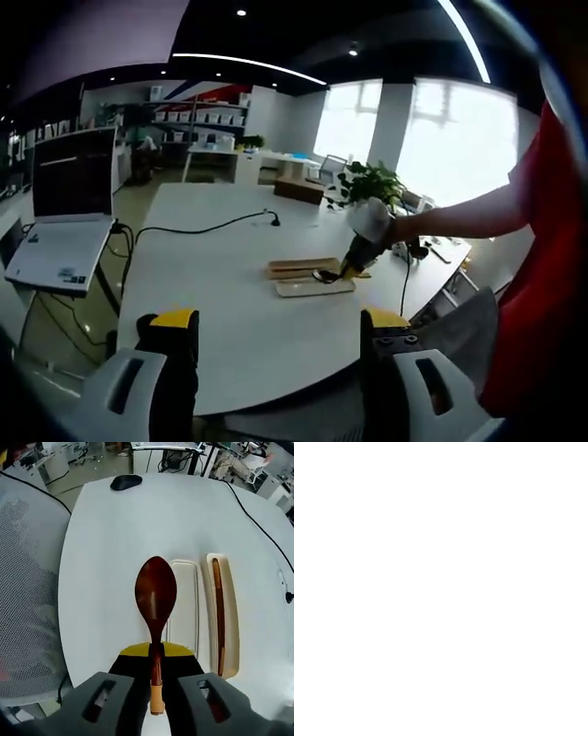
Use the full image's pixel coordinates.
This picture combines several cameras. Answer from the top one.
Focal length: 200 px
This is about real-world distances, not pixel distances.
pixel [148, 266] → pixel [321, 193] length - 99.0cm
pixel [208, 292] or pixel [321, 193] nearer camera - pixel [208, 292]
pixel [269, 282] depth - 49.4cm
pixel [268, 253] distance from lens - 62.2cm
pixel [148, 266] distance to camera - 42.1cm
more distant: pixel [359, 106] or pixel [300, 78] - pixel [300, 78]
